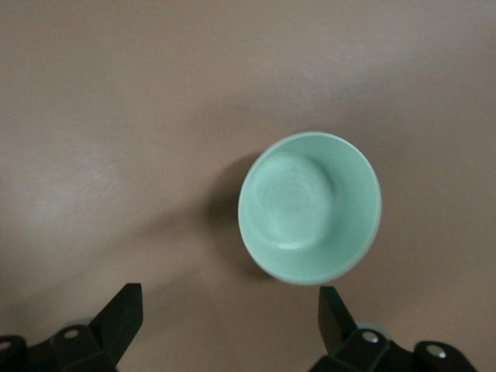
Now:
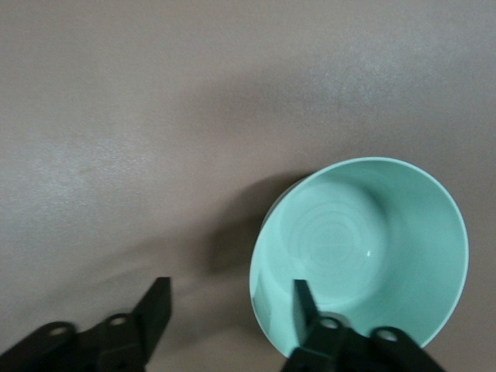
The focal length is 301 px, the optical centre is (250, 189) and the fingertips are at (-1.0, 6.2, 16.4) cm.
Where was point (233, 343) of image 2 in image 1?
[232, 282]
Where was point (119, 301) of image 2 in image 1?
[152, 256]
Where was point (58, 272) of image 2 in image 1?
[100, 236]
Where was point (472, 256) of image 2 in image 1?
[389, 201]
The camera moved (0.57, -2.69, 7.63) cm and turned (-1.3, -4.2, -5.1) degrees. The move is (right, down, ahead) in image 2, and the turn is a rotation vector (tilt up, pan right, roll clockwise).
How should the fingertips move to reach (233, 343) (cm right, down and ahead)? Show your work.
Match in image 1: (232, 282)
Lens distortion: small
With the camera's turn undone = (232, 282) rotated by (1.3, 4.2, 5.1) degrees = (246, 273)
Parallax in y = 273 − 343 = -70 px
Pixels from centre = 273 − 189 = 84 px
Depth = (focal length × move down − pixels from centre × move ahead) ÷ parallax = (301 × (-2.69) − 84 × 7.63) ÷ (-70) = (-809.69 − 640.92) ÷ (-70) = -1450.61 ÷ (-70) = 20.7 cm
Right of the camera = (x − centre x) × depth ÷ focal length = (233 − 250) × 20.7 ÷ 301 = -1.2 cm
Down from the camera = (y − centre y) × depth ÷ focal length = (343 − 189) × 20.7 ÷ 301 = 10.6 cm
Offset = (right, down, depth) − fingertips = (-1.2, 10.6, 20.7) − (-1.0, 6.2, 16.4) = (-0.2, 4.4, 4.3) cm
Would the fingertips close on that exact spot? no
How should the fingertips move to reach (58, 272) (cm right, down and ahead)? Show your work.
Match in image 1: (100, 236)
Lens distortion: small
With the camera's turn undone = (100, 236) rotated by (1.3, 4.2, 5.1) degrees = (124, 216)
Parallax in x = 124 − 58 = 66 px
Pixels from centre = 124 − 250 = -126 px
Depth = (focal length × move right − pixels from centre × move ahead) ÷ parallax = (301 × 0.57 − (-126) × 7.63) ÷ 66 = (171.57 − (-961.38)) ÷ 66 = 1132.95 ÷ 66 = 17.2 cm
Right of the camera = (x − centre x) × depth ÷ focal length = (58 − 250) × 17.2 ÷ 301 = -11.0 cm
Down from the camera = (y − centre y) × depth ÷ focal length = (272 − 189) × 17.2 ÷ 301 = 4.7 cm
Offset = (right, down, depth) − fingertips = (-11.0, 4.7, 17.2) − (-1.0, 6.2, 16.4) = (-10.0, -1.5, 0.8) cm
Would the fingertips close on that exact spot? no
